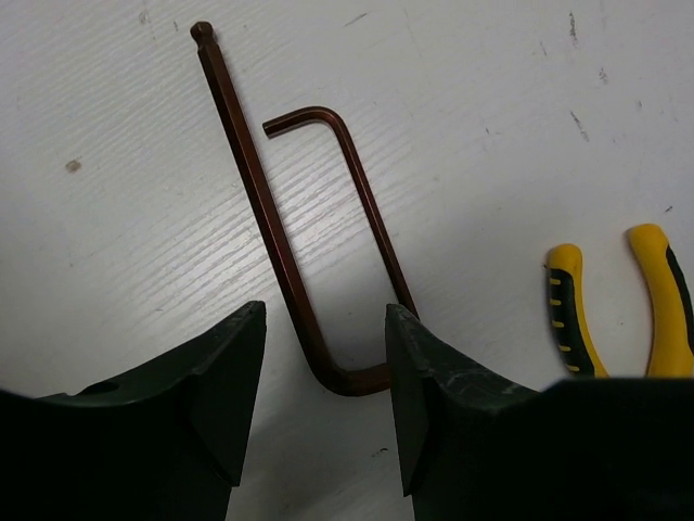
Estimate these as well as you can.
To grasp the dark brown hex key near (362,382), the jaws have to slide right.
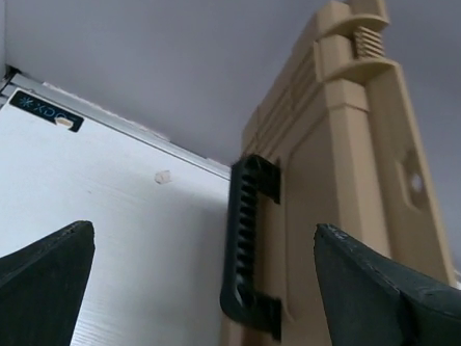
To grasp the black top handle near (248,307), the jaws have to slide right.
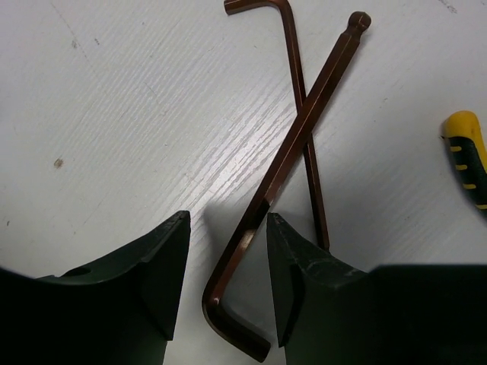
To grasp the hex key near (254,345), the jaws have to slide right.
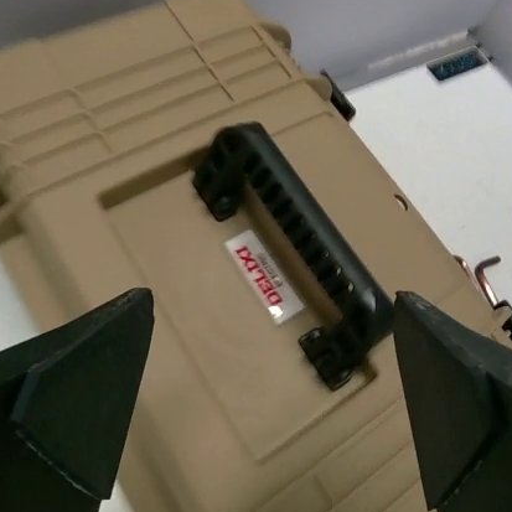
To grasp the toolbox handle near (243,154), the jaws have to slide left.
